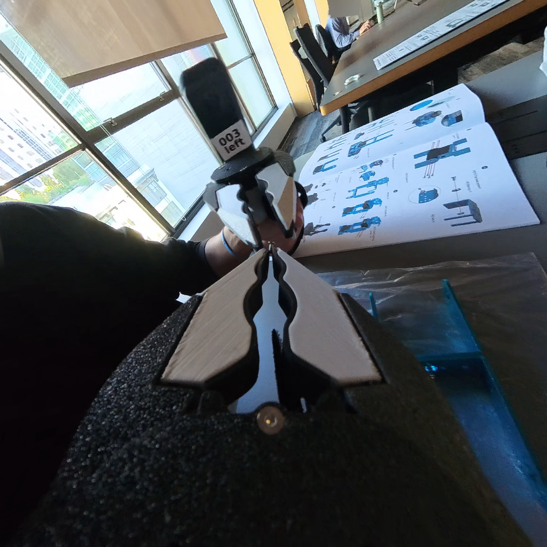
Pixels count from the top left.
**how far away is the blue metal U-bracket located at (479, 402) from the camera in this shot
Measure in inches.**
Approximately 5.5 inches.

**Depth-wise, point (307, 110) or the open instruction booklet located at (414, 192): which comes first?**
The open instruction booklet located at (414, 192).

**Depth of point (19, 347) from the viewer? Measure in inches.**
Approximately 9.5 inches.

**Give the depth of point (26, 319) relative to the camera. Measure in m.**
Approximately 0.254 metres.

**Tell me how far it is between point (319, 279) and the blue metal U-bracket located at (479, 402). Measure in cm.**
Approximately 13.3 centimetres.

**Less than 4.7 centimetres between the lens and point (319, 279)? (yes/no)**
No.

